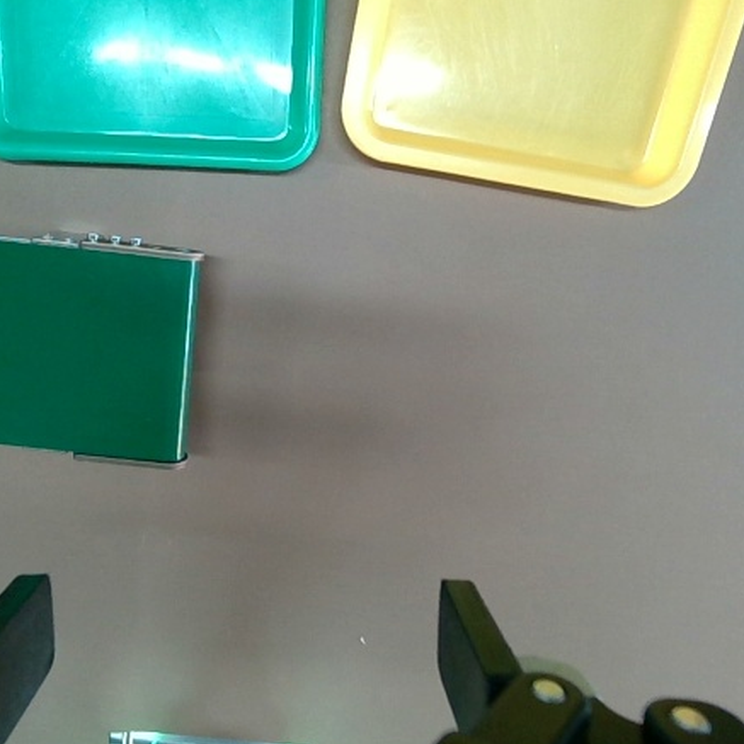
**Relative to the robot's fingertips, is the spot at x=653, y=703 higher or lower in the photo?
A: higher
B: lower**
B

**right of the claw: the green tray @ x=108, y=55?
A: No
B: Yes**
A

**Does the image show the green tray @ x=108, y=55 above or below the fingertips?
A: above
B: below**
A

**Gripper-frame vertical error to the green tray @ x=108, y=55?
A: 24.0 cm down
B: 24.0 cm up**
B

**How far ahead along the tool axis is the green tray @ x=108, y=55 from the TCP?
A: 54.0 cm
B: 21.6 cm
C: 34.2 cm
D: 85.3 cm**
C

